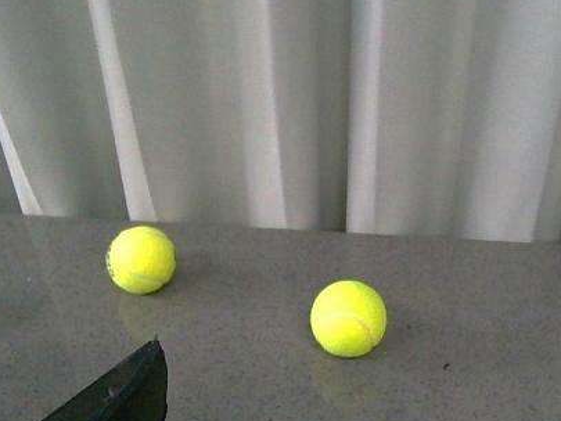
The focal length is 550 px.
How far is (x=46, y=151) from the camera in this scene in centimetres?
71.7

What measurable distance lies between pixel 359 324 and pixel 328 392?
6.2cm

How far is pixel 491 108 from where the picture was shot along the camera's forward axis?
1.959ft

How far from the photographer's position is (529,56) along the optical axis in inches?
21.65

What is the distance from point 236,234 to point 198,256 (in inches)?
2.50

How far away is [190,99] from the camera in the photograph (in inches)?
26.14

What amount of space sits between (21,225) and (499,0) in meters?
0.626

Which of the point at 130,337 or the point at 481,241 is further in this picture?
the point at 481,241

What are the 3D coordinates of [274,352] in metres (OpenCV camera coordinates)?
(-0.005, 0.130, 0.502)

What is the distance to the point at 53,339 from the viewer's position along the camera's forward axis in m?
0.534

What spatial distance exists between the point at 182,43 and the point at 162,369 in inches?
22.59

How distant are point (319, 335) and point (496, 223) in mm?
310

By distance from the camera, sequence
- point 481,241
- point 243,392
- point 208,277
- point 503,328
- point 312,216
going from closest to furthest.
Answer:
point 243,392 → point 503,328 → point 208,277 → point 481,241 → point 312,216

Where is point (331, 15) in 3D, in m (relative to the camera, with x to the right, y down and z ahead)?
(0.055, -0.206, 0.592)

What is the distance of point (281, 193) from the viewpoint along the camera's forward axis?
0.677 metres

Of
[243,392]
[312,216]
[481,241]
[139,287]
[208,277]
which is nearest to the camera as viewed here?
[243,392]

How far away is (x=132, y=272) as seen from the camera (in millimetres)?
560

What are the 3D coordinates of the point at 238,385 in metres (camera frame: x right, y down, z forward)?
(-0.035, 0.149, 0.468)

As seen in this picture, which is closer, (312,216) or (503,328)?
(503,328)

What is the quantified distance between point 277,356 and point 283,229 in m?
0.235

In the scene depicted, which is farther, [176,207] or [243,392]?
[176,207]

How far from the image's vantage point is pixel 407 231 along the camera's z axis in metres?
0.695

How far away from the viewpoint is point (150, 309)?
570 millimetres
